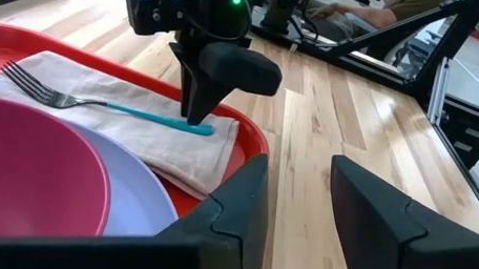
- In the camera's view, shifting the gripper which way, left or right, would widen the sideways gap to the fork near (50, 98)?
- Right.
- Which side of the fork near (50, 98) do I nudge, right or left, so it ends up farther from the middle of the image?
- Right.
